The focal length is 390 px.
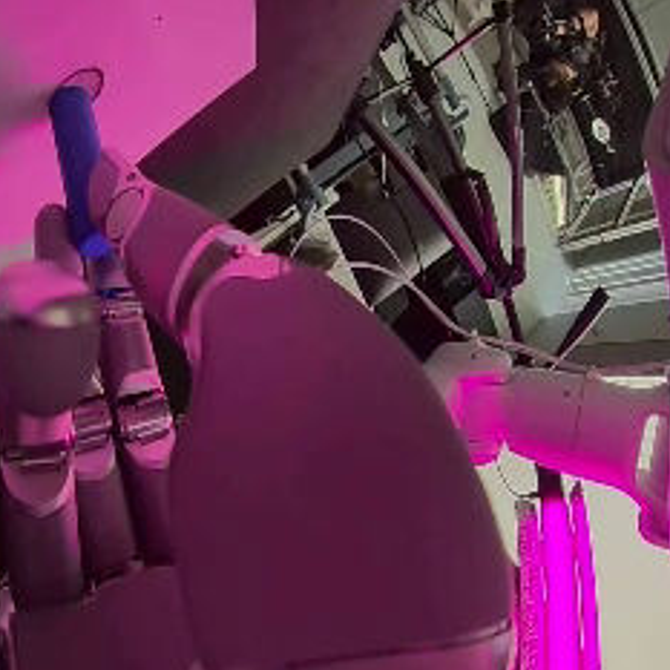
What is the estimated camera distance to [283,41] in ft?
0.71

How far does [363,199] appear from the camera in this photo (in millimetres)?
1483

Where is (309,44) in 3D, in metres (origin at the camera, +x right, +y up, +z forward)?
(-0.009, 0.163, 0.248)

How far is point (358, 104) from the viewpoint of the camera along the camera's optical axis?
1.811ft

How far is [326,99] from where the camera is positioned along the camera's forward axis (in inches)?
15.61

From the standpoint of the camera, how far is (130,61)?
0.13 metres

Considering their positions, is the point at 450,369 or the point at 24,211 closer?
the point at 24,211

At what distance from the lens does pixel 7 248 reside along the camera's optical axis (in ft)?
0.50

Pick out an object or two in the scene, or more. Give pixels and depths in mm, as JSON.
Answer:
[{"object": "blue peg", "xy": [73, 150], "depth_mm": 98}]

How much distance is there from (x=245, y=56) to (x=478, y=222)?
55.5cm

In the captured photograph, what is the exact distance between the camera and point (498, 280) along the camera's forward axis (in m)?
0.67

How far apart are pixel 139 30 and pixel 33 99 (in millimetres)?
46

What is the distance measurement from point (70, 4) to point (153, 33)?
0.05 m

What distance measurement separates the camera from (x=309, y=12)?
8.22 inches

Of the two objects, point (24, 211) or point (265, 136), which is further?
point (265, 136)

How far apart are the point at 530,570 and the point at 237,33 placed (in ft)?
2.29

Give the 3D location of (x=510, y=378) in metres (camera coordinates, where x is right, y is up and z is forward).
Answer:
(0.216, -0.040, 0.464)

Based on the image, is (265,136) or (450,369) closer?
(265,136)
